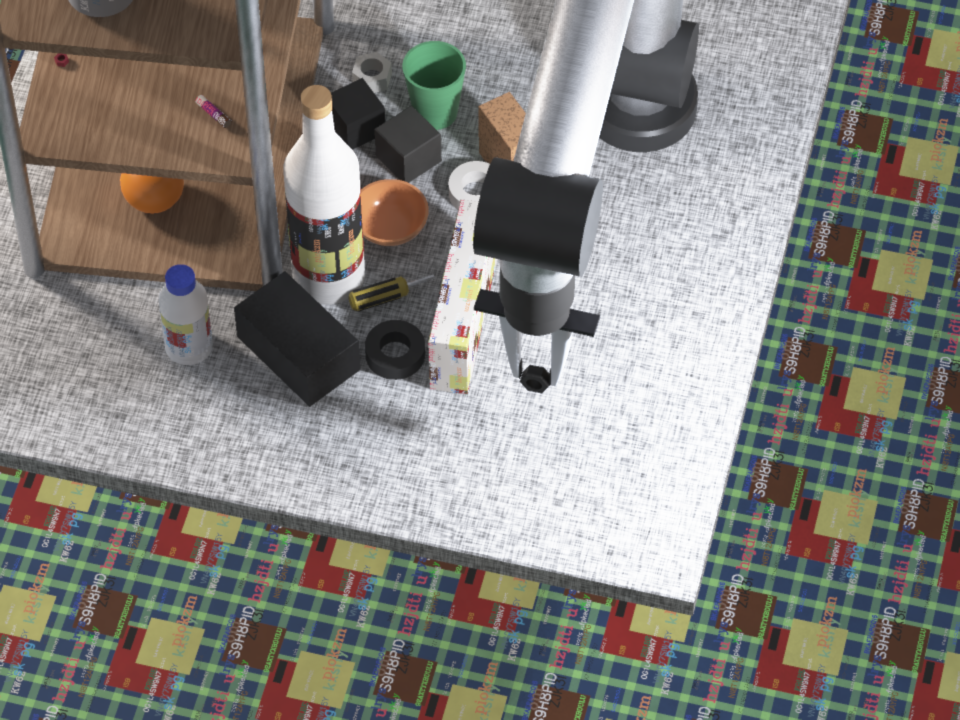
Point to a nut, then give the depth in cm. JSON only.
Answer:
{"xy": [535, 379], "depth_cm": 357.5}

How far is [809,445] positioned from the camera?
4.775 metres

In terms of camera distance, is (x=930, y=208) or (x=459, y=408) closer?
(x=459, y=408)

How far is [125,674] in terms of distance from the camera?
4592mm

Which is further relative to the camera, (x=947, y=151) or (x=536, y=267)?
(x=947, y=151)

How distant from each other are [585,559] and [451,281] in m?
0.319

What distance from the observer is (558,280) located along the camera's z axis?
3410 millimetres

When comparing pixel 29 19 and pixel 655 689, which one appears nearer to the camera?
pixel 29 19

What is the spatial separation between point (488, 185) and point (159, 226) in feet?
2.003

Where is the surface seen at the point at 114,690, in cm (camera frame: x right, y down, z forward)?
(-45.7, 41.3, 457.9)

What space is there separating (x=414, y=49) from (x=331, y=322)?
0.345 meters

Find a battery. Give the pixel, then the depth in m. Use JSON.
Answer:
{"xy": [213, 111], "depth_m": 3.686}

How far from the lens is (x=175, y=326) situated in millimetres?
3710

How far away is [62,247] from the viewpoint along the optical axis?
3.834 m

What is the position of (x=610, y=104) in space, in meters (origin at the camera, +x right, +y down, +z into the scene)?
(0.139, -0.273, 3.908)

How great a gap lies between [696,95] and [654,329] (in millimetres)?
287

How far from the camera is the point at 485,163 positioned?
3.885 m

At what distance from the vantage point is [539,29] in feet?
13.158

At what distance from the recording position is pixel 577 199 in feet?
10.942
